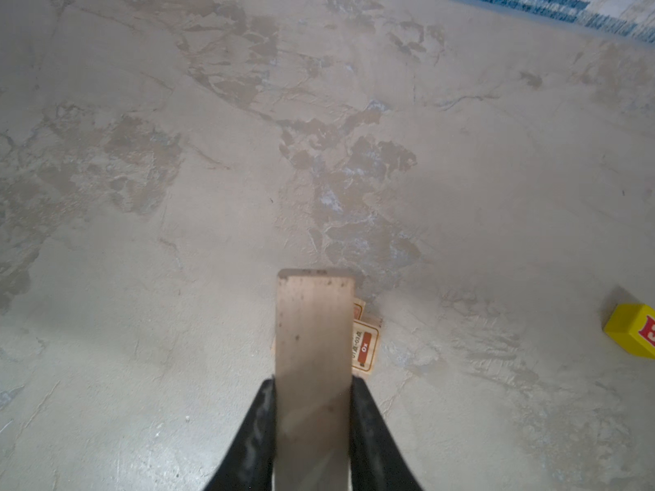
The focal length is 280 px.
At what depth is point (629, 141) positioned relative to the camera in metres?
0.284

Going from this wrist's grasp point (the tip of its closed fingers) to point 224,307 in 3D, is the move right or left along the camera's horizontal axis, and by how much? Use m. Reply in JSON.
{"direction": "left", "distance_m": 0.079}

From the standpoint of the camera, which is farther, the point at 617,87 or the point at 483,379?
the point at 617,87

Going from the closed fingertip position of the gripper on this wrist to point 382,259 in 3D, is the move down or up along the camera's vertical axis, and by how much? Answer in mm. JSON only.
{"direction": "up", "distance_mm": 38}

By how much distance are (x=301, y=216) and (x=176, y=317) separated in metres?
0.129

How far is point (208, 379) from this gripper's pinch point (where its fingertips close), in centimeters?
15.5

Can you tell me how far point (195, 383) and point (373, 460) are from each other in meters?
0.195

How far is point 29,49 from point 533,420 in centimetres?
55.2

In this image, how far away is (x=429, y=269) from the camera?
0.801 ft

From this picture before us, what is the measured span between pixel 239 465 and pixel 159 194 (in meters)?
0.236

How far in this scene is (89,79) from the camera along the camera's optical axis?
25.3 centimetres

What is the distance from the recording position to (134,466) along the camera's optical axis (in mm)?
199

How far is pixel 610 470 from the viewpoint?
0.227 metres

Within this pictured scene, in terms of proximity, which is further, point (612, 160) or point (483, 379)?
point (612, 160)

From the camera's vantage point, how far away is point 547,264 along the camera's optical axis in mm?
253

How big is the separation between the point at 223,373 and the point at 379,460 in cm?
18.4

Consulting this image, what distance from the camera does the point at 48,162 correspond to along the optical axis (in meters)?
0.235

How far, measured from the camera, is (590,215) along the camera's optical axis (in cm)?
26.6

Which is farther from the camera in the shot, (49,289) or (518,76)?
(518,76)

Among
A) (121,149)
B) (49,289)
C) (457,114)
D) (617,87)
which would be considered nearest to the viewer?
(49,289)

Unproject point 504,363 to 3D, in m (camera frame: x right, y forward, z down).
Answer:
(0.143, 0.235, 0.090)

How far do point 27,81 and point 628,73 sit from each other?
23.59 inches

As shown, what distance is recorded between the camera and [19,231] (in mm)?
222

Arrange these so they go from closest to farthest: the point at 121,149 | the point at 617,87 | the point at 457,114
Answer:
the point at 121,149, the point at 457,114, the point at 617,87

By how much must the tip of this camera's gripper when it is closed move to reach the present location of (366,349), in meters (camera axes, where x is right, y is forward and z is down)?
(0.032, 0.090, 0.015)

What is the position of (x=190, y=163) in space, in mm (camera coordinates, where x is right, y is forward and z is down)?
(-125, 245, -70)

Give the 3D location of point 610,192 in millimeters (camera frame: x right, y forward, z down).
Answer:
(262, 272, -46)
